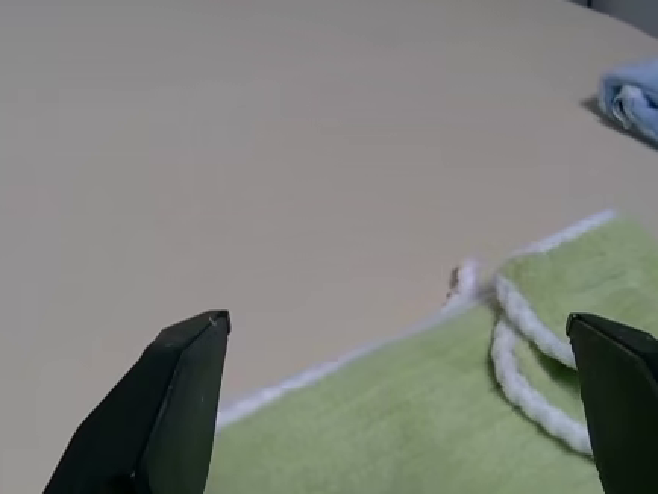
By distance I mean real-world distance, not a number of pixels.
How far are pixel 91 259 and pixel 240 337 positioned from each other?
8.8 cm

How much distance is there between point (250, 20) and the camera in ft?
1.940

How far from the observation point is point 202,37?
21.36 inches

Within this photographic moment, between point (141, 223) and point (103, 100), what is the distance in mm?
146

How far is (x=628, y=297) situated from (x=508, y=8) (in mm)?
571

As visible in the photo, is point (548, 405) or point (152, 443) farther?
point (548, 405)

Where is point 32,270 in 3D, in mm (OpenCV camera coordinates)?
(-140, 11, 286)

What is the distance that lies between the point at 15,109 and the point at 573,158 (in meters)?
0.397

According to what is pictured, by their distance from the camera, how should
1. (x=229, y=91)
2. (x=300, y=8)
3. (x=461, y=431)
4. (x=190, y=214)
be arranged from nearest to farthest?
(x=461, y=431) → (x=190, y=214) → (x=229, y=91) → (x=300, y=8)

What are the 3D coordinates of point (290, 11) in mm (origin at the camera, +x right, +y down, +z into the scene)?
(-40, -244, 631)

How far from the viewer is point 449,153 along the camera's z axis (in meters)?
0.435

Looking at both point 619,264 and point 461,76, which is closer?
point 619,264

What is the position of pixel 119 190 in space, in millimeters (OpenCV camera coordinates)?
(-119, -32, 345)

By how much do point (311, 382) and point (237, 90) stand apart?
0.932 feet

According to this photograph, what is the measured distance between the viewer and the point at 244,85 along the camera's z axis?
0.476 m

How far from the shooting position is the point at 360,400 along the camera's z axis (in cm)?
25.0

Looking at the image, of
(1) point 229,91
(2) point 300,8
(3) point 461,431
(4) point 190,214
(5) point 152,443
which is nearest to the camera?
(5) point 152,443

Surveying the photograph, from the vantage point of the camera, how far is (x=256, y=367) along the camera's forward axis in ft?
0.844

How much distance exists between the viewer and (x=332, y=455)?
0.228 m

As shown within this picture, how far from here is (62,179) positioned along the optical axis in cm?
34.6

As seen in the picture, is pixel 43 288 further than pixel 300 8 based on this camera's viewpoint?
No

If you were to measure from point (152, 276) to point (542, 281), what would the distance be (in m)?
0.188

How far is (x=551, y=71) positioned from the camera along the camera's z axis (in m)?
0.599
